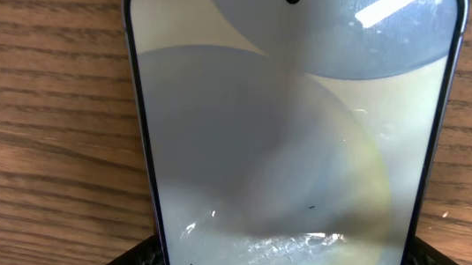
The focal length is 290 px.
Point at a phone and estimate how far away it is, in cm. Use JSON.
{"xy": [292, 80], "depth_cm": 6.6}
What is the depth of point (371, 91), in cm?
6.6
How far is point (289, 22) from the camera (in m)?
0.06
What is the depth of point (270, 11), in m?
0.06
